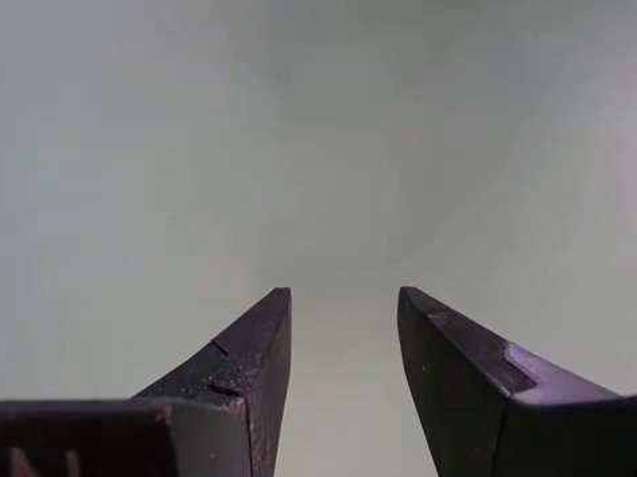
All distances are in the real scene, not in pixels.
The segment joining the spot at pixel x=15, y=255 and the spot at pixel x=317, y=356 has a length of 7 inches.
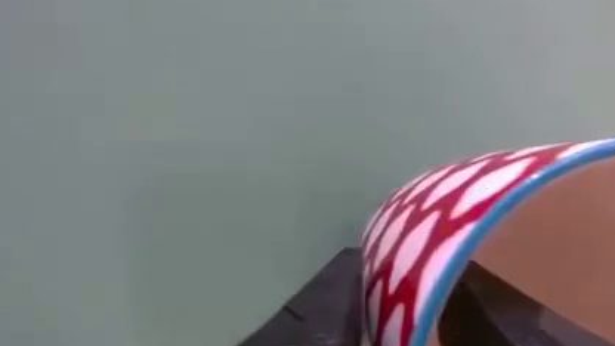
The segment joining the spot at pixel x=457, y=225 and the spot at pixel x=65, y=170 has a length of 5 inches.
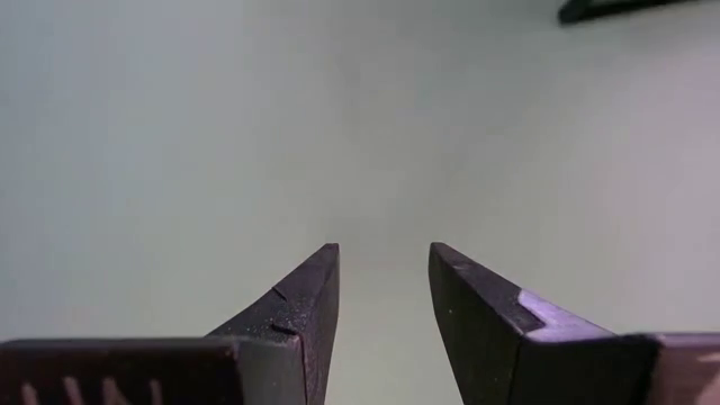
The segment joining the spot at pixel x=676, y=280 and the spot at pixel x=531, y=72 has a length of 6 inches.
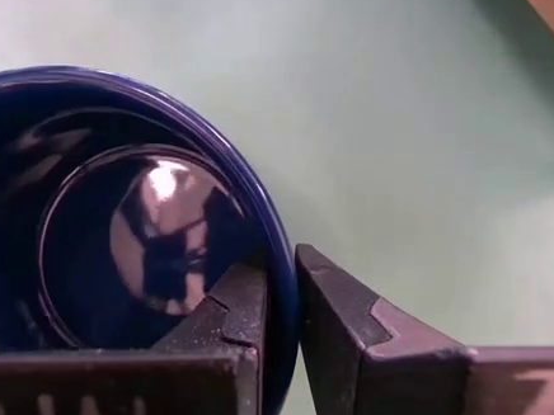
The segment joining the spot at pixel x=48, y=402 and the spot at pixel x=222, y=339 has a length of 1 inch.
